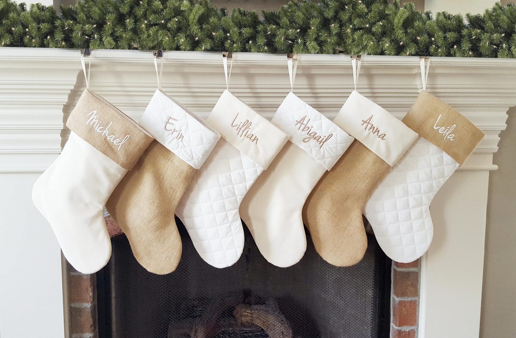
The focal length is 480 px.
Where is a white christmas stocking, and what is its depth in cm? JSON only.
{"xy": [87, 179], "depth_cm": 114.9}
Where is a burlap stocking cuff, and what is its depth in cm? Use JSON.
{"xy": [108, 129], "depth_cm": 113.2}
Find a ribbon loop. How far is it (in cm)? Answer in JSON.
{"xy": [161, 67], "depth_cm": 116.9}
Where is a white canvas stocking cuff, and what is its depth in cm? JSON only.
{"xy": [374, 128], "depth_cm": 123.3}
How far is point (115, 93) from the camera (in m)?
1.25
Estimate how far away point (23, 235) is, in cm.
128.5
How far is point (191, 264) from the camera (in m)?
1.45
